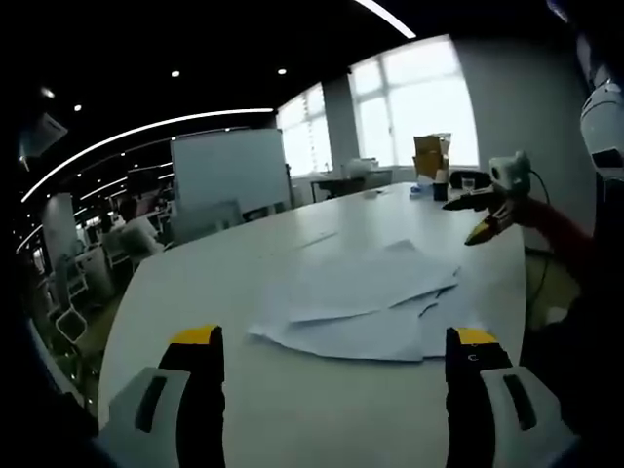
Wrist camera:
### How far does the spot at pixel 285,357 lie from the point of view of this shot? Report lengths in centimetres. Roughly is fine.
23 centimeters

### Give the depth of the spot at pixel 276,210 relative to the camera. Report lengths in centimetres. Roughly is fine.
162 centimeters

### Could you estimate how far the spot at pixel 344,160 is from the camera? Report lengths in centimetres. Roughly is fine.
314 centimeters

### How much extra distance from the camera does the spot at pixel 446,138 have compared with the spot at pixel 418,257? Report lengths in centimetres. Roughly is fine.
94 centimeters

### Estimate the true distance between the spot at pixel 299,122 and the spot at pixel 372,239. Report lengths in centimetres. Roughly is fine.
390 centimeters

